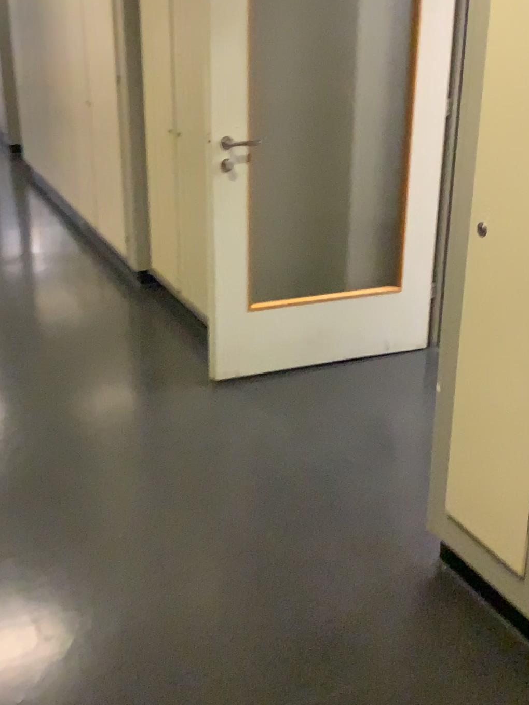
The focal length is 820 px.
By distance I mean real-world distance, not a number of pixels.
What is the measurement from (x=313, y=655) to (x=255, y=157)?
2132mm

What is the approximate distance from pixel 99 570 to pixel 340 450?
1.00 m

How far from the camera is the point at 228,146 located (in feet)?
9.99

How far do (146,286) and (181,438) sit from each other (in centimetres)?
162

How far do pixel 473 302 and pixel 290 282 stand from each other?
70.9 inches

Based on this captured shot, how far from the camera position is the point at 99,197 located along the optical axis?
4.77 m

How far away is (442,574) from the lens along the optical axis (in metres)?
2.31

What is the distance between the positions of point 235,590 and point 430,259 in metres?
1.86

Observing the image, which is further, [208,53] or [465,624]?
[208,53]

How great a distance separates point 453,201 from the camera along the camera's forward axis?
199 centimetres

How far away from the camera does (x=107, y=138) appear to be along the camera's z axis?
4456 mm

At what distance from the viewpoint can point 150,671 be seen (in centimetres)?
197

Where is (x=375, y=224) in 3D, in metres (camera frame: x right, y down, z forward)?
(0.47, -0.55, 3.51)

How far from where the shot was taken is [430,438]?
2431 millimetres

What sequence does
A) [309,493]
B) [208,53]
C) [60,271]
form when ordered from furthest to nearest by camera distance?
[60,271]
[208,53]
[309,493]

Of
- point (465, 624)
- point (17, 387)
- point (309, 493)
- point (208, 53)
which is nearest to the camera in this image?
point (465, 624)

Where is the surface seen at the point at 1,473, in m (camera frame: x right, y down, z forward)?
(-0.88, 0.41, 2.77)

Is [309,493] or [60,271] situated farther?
[60,271]

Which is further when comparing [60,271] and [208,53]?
[60,271]

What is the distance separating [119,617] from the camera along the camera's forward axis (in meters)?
2.13

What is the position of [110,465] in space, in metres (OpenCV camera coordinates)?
(-0.52, 0.38, 2.82)

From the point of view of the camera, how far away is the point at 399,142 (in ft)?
11.1

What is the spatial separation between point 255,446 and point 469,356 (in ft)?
3.65
